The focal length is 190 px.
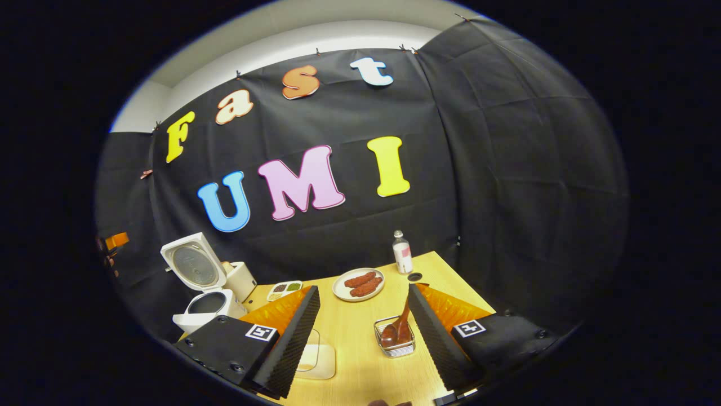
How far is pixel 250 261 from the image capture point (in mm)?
806

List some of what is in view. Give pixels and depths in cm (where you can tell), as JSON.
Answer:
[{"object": "small chopstick holder", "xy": [395, 344]}, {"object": "beige box", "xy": [243, 279], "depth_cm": 67.1}, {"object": "wooden table", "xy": [361, 373]}, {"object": "cooker", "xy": [205, 307]}, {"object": "divided condiment dish", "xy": [285, 290], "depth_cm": 67.7}, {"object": "small bottle", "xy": [402, 254], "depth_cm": 61.4}]

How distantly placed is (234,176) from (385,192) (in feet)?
2.513

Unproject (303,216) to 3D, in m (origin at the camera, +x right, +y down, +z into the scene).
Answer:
(-0.269, 0.051, 0.809)

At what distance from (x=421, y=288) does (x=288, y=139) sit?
0.850 metres

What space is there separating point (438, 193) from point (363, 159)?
0.428m

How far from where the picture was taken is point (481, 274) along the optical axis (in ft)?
2.575

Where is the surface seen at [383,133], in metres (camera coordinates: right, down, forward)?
(0.102, -0.397, 0.787)

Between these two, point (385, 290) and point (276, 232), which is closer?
point (385, 290)

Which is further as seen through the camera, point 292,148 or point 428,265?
point 292,148

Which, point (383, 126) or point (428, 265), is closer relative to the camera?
point (428, 265)

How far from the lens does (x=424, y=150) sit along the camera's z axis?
0.823m

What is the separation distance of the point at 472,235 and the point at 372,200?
23.10 inches

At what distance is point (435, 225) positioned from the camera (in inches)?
35.18

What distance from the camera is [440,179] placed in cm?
85.7

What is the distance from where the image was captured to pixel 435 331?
0.068m

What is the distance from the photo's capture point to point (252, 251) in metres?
0.802

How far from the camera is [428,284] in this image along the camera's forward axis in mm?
538
